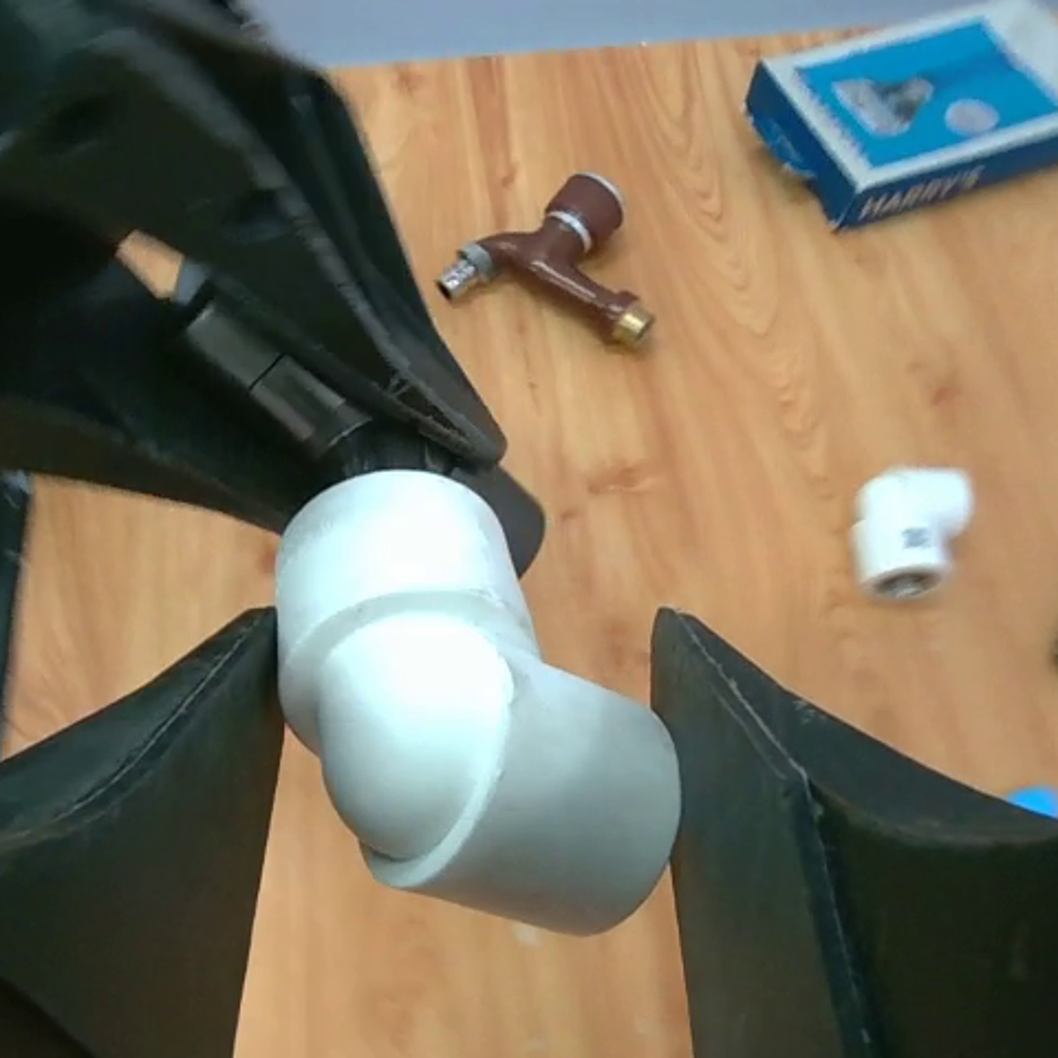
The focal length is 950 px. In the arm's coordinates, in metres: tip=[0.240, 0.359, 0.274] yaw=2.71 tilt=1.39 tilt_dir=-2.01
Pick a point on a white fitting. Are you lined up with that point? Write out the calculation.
White fitting: pixel (501, 770)
Spot straight below the gripper: (431, 637)
Offset right in the image: about 0.008 m
Offset up in the image: about -0.029 m
Image right, in the arm's axes = (cos(yaw), sin(yaw)) = (cos(2.71), sin(2.71)) = (-0.908, 0.418)
Image up, in the arm's axes = (-sin(yaw), cos(yaw)) = (-0.418, -0.908)
Move = offset right * image right + offset up * image up = 0.008 * (-0.908, 0.418) + (-0.029) * (-0.418, -0.908) = (0.005, 0.030) m
Target = tip + move = (0.240, 0.359) + (0.005, 0.030) = (0.245, 0.389) m
Length of the move = sqrt(0.005^2 + 0.030^2) = 0.030 m
Lined up (within 0.02 m)? 0.030 >= 0.02, so no
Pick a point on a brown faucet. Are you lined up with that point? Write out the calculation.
Brown faucet: pixel (538, 254)
Spot straight below the gripper: (431, 637)
Offset right in the image: about 0.051 m
Offset up in the image: about 0.311 m
Image right, in the arm's axes = (cos(yaw), sin(yaw)) = (cos(2.71), sin(2.71)) = (-0.908, 0.418)
Image up, in the arm's axes = (-sin(yaw), cos(yaw)) = (-0.418, -0.908)
Move = offset right * image right + offset up * image up = 0.051 * (-0.908, 0.418) + 0.311 * (-0.418, -0.908) = (-0.176, -0.261) m
Target = tip + move = (0.240, 0.359) + (-0.176, -0.261) = (0.064, 0.098) m
Length of the move = sqrt((-0.176)^2 + (-0.261)^2) = 0.315 m
Lined up (within 0.02 m)? 0.315 >= 0.02, so no
